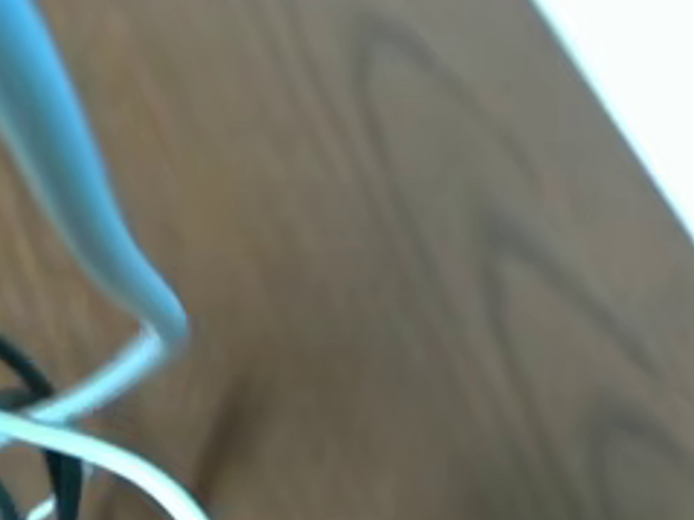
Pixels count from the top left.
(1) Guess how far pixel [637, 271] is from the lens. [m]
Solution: 0.451 m
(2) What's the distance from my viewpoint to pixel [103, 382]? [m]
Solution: 0.330 m
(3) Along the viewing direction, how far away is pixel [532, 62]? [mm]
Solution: 480 mm
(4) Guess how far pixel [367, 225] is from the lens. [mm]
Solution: 403 mm
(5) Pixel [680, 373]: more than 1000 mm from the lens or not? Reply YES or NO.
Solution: NO
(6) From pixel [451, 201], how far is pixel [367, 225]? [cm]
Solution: 4.5 cm
